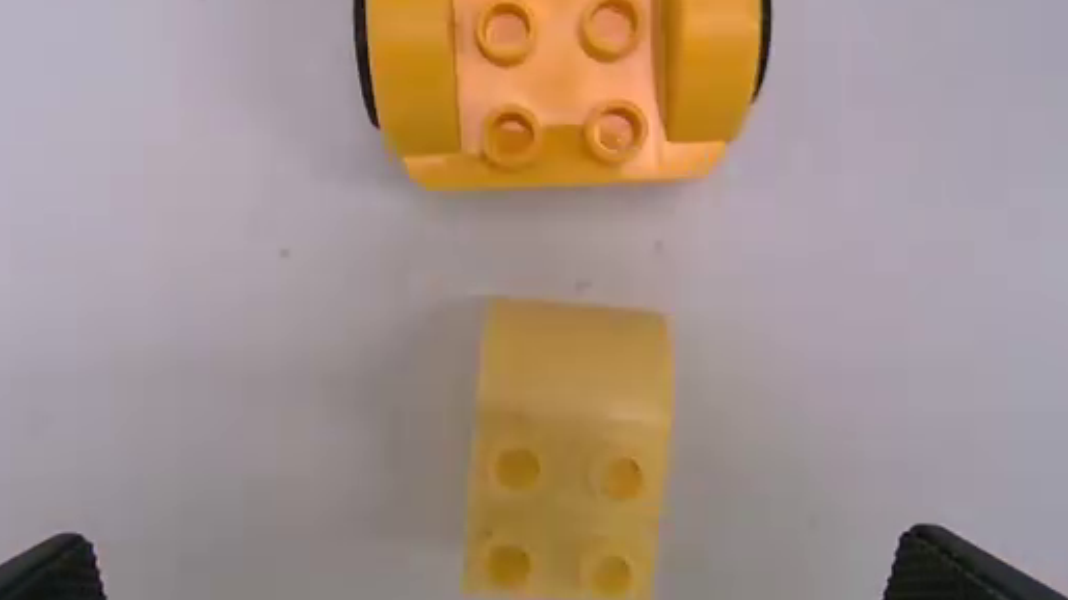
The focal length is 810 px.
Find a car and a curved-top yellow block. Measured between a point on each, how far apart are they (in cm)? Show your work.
Car: pixel (559, 46), depth ≈ 12.2 cm
Curved-top yellow block: pixel (568, 449), depth ≈ 13.3 cm
Difference in the image plane ≈ 6.3 cm
Depth difference = 13.3 - 12.2 = 1.1 cm
Total distance = √(difference in the image plane² + depth difference²) = √(6.3² + 1.1²) = 6.4 cm
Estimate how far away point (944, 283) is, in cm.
14.8
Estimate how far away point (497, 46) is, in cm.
12.0
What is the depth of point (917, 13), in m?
0.143
